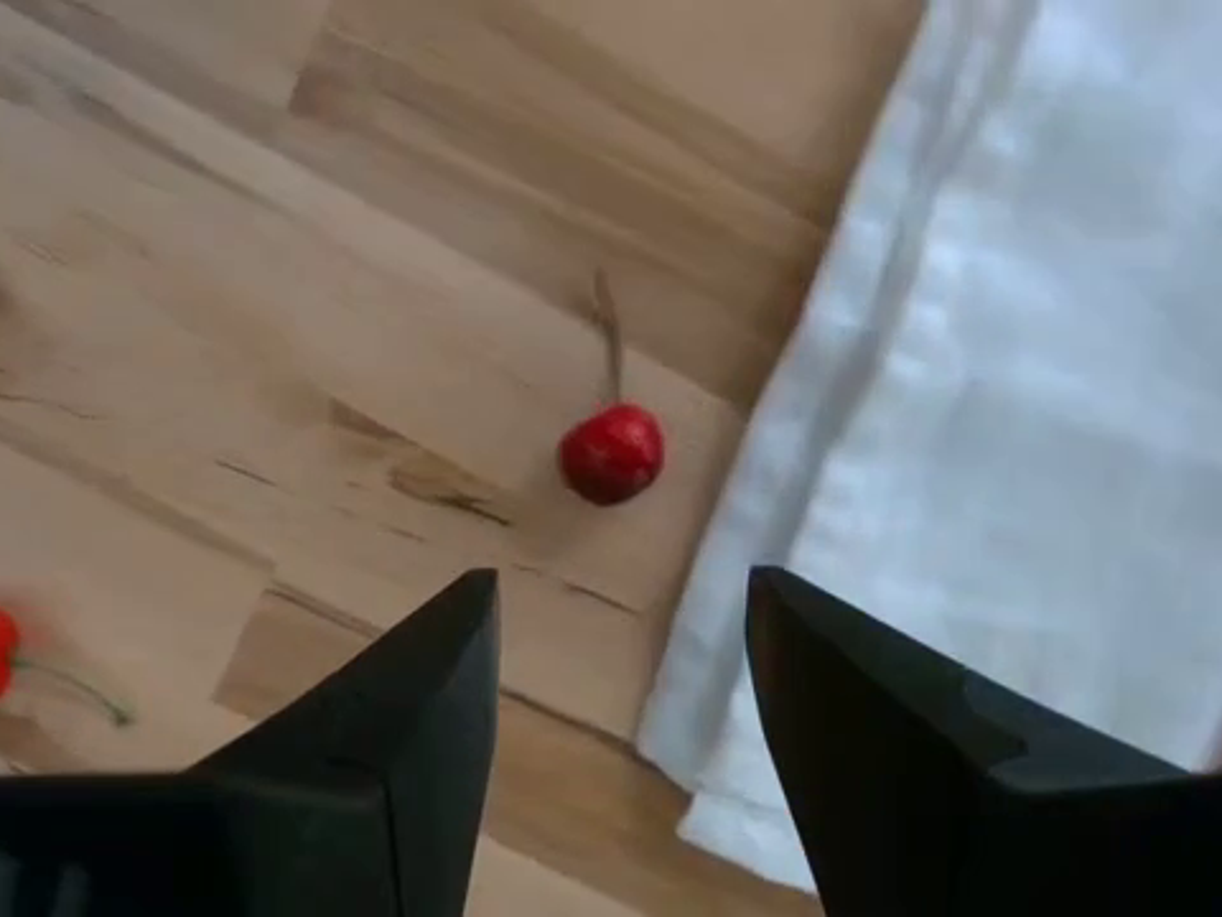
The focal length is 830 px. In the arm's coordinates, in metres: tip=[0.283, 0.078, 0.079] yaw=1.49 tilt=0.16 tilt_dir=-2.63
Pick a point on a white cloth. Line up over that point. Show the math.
White cloth: at (1050, 332)
Spot straight below the gripper: (636, 470)
Error right in the picture ≈ 0.087 m
Error up in the picture ≈ 0.031 m
Picture right, in the arm's axes = (cos(yaw), sin(yaw)) = (cos(1.49), sin(1.49)) = (0.081, 0.997)
Picture up, in the arm's axes = (-sin(yaw), cos(yaw)) = (-0.997, 0.081)
Move = error right × picture right + error up × picture up = 0.087 × (0.081, 0.997) + 0.031 × (-0.997, 0.081) = (-0.024, 0.089) m
Goal = tip + move = (0.283, 0.078) + (-0.024, 0.089) = (0.259, 0.167) m
Distance to move = √((-0.024)² + 0.089²) = 0.092 m
Lined up before the move (within 0.02 m)? 0.092 ≥ 0.02, so no
